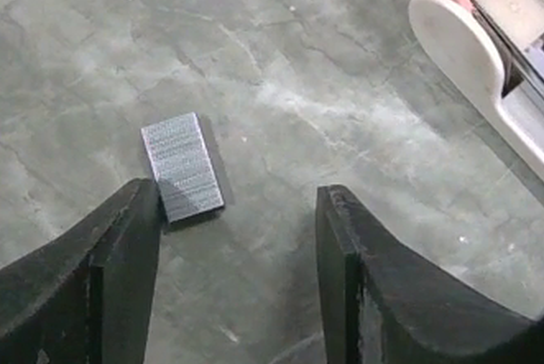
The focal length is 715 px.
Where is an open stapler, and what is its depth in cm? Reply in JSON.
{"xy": [541, 76], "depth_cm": 14.3}
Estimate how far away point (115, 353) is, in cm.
10.5
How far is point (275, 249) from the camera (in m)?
0.152
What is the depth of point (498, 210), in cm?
15.4
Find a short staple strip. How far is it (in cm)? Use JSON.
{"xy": [184, 170], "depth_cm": 15.6}
